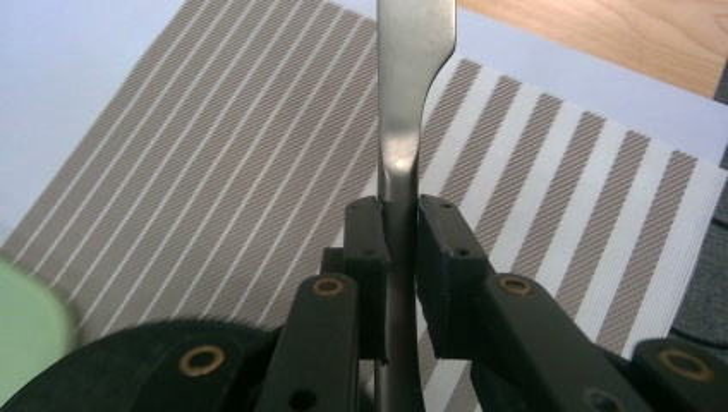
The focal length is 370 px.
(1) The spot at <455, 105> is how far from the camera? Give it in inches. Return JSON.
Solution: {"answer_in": 7.6}
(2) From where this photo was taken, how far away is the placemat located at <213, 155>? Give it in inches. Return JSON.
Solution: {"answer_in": 7.7}
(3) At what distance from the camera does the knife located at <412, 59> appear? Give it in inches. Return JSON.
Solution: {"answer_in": 4.0}
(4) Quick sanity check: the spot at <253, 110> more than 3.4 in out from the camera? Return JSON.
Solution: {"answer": true}
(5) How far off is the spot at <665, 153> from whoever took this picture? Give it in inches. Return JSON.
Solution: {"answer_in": 7.2}
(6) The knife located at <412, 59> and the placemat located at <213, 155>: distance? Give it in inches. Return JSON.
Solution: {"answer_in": 5.2}
